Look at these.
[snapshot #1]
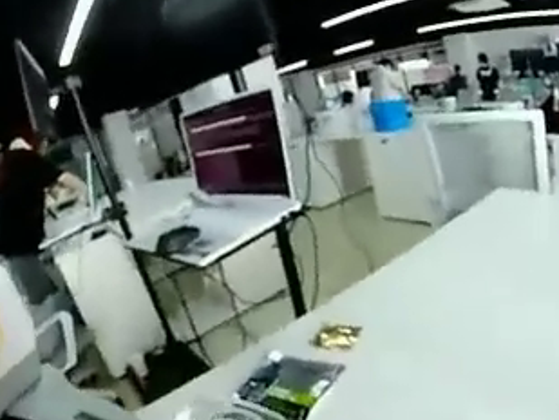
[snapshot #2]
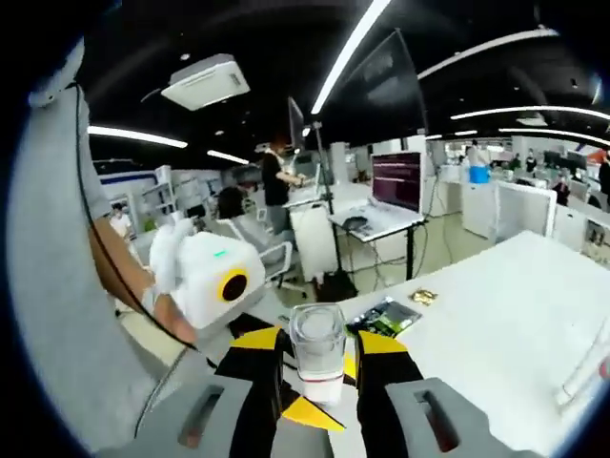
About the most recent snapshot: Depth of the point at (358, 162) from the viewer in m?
Approximately 5.09 meters.

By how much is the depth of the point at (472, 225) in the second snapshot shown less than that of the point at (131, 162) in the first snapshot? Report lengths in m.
2.75 meters.

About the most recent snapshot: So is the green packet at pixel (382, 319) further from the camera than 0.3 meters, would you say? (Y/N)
Y.

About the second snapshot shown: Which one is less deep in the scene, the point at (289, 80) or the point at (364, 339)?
The point at (364, 339).

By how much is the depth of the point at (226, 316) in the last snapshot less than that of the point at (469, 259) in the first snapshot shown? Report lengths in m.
0.53 meters.

